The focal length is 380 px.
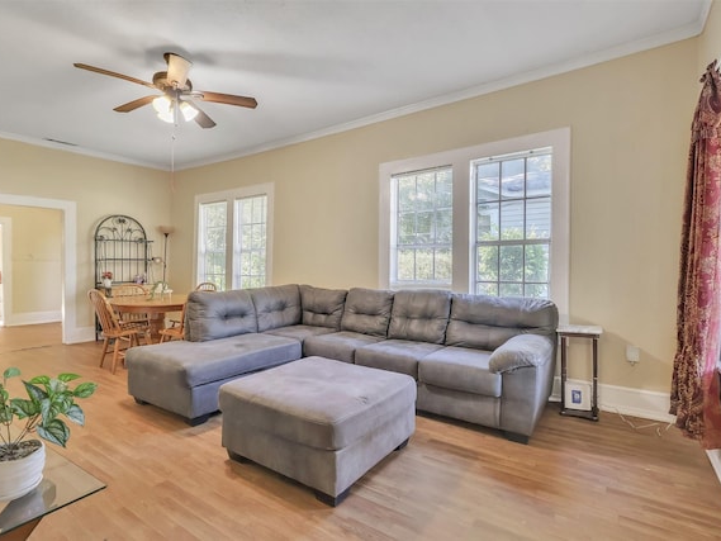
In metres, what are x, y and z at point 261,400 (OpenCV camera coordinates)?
(-0.56, 0.73, 2.10)

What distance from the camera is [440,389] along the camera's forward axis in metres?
2.88

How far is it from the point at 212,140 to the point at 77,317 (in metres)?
3.37

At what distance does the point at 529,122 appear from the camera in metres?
3.49

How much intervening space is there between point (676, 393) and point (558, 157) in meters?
1.97

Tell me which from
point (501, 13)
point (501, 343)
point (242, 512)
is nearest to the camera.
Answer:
point (242, 512)

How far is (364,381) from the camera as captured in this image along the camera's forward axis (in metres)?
2.33

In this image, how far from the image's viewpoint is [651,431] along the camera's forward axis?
2772 mm

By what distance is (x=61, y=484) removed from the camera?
1.32 m

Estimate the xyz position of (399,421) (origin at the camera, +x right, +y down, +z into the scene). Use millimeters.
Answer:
(237, 925, 2335)

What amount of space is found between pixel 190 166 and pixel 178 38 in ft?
13.1

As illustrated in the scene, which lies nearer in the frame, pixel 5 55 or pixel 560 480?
pixel 560 480

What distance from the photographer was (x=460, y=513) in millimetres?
1856

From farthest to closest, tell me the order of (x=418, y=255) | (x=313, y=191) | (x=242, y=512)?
(x=313, y=191)
(x=418, y=255)
(x=242, y=512)

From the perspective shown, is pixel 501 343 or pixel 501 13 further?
pixel 501 343

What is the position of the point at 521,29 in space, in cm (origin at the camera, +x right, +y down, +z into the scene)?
(117, -175, 281)

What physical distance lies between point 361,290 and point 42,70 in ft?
11.6

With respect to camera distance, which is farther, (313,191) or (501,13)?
(313,191)

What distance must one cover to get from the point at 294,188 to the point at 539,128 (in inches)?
119

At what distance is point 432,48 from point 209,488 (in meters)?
3.39

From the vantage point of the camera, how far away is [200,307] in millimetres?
3443

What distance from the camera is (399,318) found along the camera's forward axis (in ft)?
12.3

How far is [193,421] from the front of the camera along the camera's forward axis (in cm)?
280
